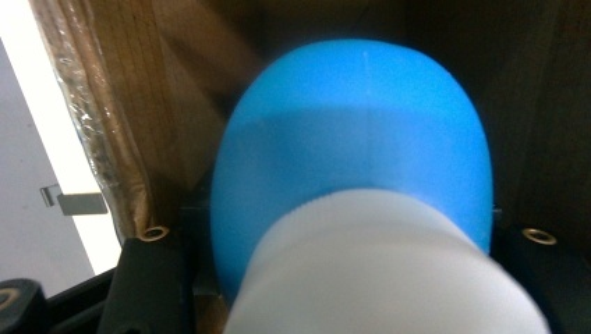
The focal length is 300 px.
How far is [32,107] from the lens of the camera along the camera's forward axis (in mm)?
253

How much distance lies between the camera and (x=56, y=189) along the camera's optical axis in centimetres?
29.6

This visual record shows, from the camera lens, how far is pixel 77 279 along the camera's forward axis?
1186 millimetres

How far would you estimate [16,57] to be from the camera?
0.24 m

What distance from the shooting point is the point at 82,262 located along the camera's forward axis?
1.16 metres

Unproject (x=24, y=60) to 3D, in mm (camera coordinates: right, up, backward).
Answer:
(-216, 85, -239)

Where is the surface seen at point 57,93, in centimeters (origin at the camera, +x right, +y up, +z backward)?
(-19.5, 6.0, -24.6)

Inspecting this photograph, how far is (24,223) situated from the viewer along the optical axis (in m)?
1.12

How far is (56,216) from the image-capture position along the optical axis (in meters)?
1.10

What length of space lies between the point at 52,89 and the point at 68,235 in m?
1.14

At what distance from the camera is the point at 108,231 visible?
29.0 cm

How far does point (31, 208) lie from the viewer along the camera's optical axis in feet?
3.59

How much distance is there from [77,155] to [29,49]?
8.8 cm

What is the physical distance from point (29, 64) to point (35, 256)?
1.30 m

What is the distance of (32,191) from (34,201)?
40 millimetres

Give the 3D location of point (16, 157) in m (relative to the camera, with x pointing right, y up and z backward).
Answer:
(-0.959, 0.032, -1.029)
